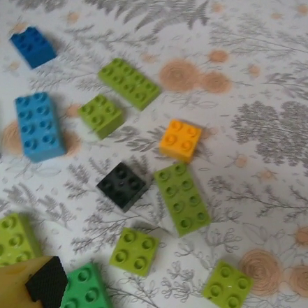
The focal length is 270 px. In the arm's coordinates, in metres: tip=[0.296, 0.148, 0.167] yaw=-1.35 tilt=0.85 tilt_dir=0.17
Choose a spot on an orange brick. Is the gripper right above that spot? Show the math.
Orange brick: at (180, 139)
Spot straight below the gripper: (185, 276)
Gap right in the picture ≈ -0.005 m
Gap up in the picture ≈ 0.120 m
Picture right, in the arm's axes = (cos(yaw), sin(yaw)) = (cos(-1.35), sin(-1.35)) = (0.219, -0.976)
Picture up, in the arm's axes = (-sin(yaw), cos(yaw)) = (0.976, 0.219)
Move = gap right * picture right + gap up * picture up = -0.005 * (0.219, -0.976) + 0.120 * (0.976, 0.219) = (0.116, 0.031) m
New position = tip + move = (0.296, 0.148) + (0.116, 0.031) = (0.412, 0.179) m
Distance to move = sqrt(0.116^2 + 0.031^2) = 0.120 m
Lined up (within 0.02 m)? 0.120 >= 0.02, so no
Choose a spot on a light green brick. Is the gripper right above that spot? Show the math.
Light green brick: at (227, 287)
Spot straight below the gripper: (185, 276)
Gap right in the picture ≈ 0.033 m
Gap up in the picture ≈ -0.009 m
Picture right, in the arm's axes = (cos(yaw), sin(yaw)) = (cos(-1.35), sin(-1.35)) = (0.219, -0.976)
Picture up, in the arm's axes = (-sin(yaw), cos(yaw)) = (0.976, 0.219)
Move = gap right * picture right + gap up * picture up = 0.033 * (0.219, -0.976) + (-0.009) * (0.976, 0.219) = (-0.002, -0.034) m
New position = tip + move = (0.296, 0.148) + (-0.002, -0.034) = (0.294, 0.114) m
Distance to move = sqrt((-0.002)^2 + (-0.034)^2) = 0.034 m
Lined up (within 0.02 m)? 0.034 >= 0.02, so no
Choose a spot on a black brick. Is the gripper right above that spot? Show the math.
Black brick: at (121, 186)
Spot straight below the gripper: (185, 276)
Gap right in the picture ≈ -0.056 m
Gap up in the picture ≈ 0.073 m
Picture right, in the arm's axes = (cos(yaw), sin(yaw)) = (cos(-1.35), sin(-1.35)) = (0.219, -0.976)
Picture up, in the arm's axes = (-sin(yaw), cos(yaw)) = (0.976, 0.219)
Move = gap right * picture right + gap up * picture up = -0.056 * (0.219, -0.976) + 0.073 * (0.976, 0.219) = (0.059, 0.071) m
New position = tip + move = (0.296, 0.148) + (0.059, 0.071) = (0.355, 0.219) m
Distance to move = sqrt(0.059^2 + 0.071^2) = 0.092 m
Lined up (within 0.02 m)? 0.092 >= 0.02, so no
